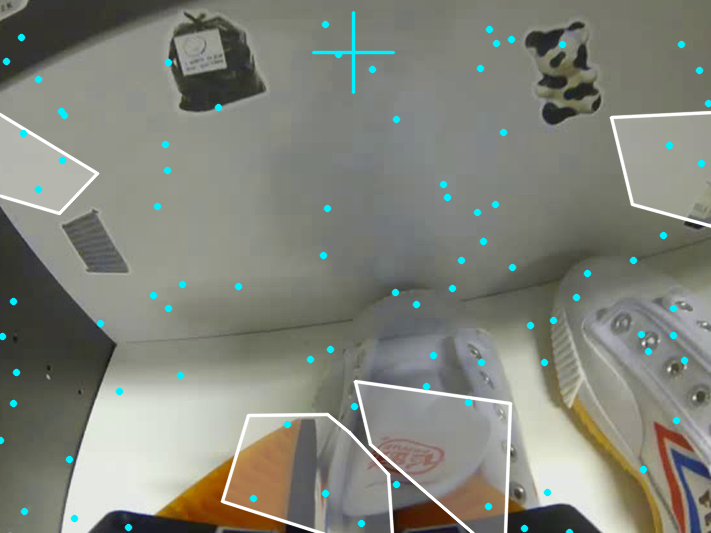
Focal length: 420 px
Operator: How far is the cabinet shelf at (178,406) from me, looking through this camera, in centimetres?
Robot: ~22 centimeters
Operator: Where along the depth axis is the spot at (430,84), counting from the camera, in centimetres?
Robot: ~14 centimeters
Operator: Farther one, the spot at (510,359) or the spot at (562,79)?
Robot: The spot at (510,359)
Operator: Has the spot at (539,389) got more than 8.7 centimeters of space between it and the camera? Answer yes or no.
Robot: Yes
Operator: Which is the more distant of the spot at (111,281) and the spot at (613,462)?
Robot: The spot at (111,281)
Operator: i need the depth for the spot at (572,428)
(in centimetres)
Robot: ~17 centimeters
